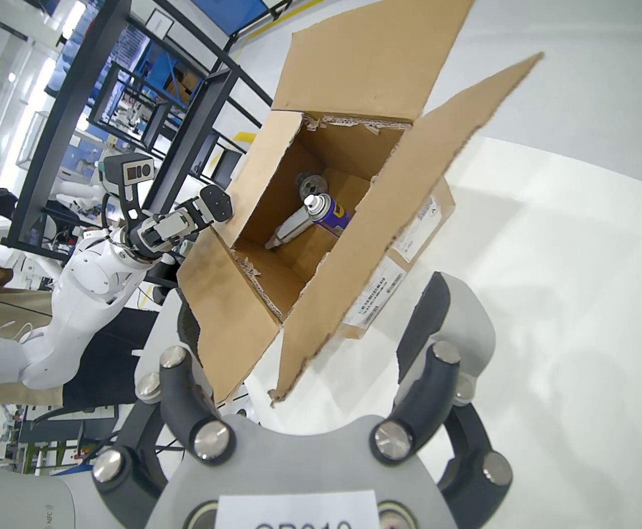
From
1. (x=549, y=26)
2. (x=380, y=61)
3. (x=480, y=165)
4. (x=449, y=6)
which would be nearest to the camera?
(x=449, y=6)

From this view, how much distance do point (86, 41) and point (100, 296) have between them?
2.067 feet

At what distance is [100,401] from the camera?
711mm

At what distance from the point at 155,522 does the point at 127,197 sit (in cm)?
40.5

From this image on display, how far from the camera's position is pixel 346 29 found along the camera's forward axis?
11.06 inches

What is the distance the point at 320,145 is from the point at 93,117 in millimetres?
1478

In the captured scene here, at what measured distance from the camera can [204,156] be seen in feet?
5.182

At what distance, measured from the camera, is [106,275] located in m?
0.379

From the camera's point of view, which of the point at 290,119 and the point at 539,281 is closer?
the point at 539,281

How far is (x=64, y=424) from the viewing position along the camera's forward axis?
1256mm

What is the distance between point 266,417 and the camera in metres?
0.441

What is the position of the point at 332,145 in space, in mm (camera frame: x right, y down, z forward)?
(30, -184, 380)

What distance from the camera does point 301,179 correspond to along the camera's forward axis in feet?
1.605

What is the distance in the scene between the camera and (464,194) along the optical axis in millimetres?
322

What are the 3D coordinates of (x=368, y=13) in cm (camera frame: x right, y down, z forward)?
(6.4, -28.4, 25.5)

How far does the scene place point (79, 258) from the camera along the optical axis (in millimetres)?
380

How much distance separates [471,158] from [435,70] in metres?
0.179

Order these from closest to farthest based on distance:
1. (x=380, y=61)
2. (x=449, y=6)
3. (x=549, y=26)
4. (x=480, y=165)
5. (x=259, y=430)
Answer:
(x=259, y=430) < (x=449, y=6) < (x=380, y=61) < (x=480, y=165) < (x=549, y=26)

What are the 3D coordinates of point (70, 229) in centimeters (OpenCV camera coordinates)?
(-117.5, -15.9, 112.1)

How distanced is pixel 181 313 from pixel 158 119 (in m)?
1.904

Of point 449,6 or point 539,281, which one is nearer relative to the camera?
point 449,6

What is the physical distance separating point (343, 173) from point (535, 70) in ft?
3.653
